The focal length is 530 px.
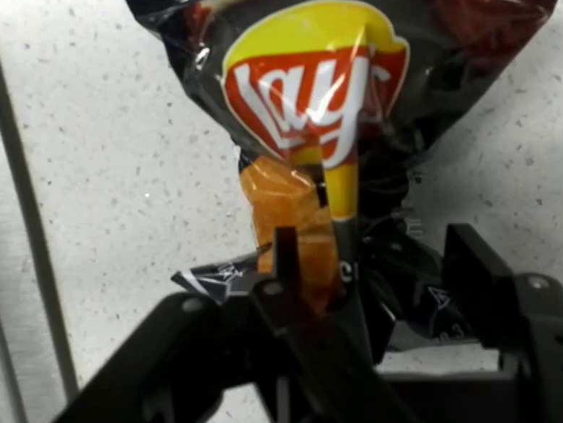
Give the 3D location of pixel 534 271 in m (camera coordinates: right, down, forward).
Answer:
(0.102, 0.024, 0.215)

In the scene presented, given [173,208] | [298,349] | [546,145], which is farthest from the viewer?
[173,208]

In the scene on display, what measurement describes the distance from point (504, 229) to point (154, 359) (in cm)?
16.0

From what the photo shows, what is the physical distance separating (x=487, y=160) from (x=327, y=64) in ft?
0.337

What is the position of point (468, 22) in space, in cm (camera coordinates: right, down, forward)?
(5.2, -5.3, 14.5)

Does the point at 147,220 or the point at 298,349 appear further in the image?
the point at 147,220

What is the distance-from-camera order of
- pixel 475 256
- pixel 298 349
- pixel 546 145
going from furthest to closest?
1. pixel 546 145
2. pixel 475 256
3. pixel 298 349

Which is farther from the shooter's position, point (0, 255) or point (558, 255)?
point (0, 255)

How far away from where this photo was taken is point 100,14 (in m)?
0.205

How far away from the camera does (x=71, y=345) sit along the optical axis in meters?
0.247

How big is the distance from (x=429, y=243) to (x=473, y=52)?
9.0 cm

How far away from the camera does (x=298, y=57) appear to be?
13.2 cm

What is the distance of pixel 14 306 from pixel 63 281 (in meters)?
0.027

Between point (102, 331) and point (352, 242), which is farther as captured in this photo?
point (102, 331)

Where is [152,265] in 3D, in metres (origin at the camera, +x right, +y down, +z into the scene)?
(-0.057, 0.024, 0.232)

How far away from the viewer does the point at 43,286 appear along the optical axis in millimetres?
237

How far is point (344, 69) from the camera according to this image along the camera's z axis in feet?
0.427

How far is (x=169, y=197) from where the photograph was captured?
222 mm

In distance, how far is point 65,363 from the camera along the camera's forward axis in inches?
9.77

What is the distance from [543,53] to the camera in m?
0.193

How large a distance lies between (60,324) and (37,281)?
2.4 cm

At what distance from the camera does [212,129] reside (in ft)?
0.697

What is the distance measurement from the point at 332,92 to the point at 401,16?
0.100 feet
